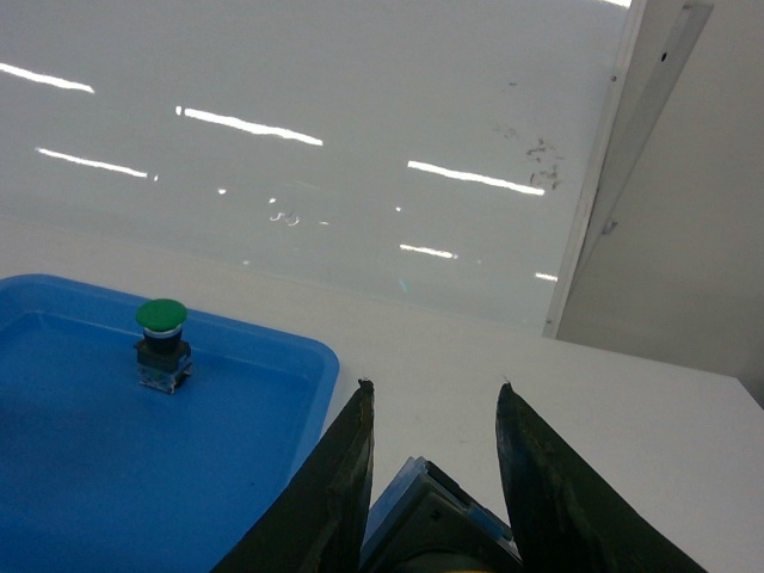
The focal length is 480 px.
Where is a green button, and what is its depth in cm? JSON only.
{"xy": [160, 315], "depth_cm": 38.4}
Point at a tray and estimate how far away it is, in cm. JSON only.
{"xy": [125, 476], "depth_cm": 34.6}
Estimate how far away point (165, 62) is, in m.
0.572
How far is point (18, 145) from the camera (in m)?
0.593
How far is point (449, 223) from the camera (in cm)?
62.0
